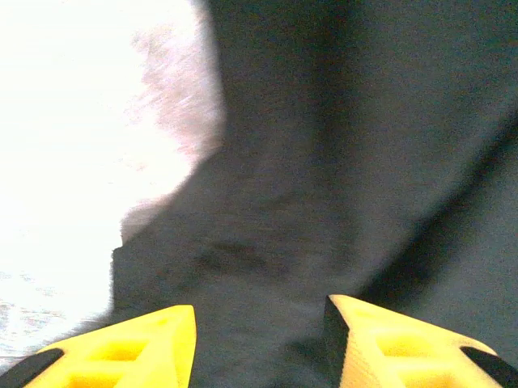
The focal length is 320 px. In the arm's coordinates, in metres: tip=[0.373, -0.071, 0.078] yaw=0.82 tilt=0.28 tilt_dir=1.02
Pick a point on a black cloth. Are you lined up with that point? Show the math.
Black cloth: at (360, 179)
Going straight down, the gripper lands at: (223, 220)
Gap right in the picture ≈ 0.070 m
Gap up in the picture ≈ 0.013 m
Picture right, in the arm's axes = (cos(yaw), sin(yaw)) = (cos(0.82), sin(0.82)) = (0.682, 0.731)
Picture up, in the arm's axes = (-sin(yaw), cos(yaw)) = (-0.731, 0.682)
Move = gap right · picture right + gap up · picture up = 0.070 · (0.682, 0.731) + 0.013 · (-0.731, 0.682) = (0.038, 0.060) m
Goal = tip + move = (0.373, -0.071) + (0.038, 0.060) = (0.411, -0.011) m
Distance to move = √(0.038² + 0.060²) = 0.071 m
Lined up (within 0.02 m)? 0.071 ≥ 0.02, so no
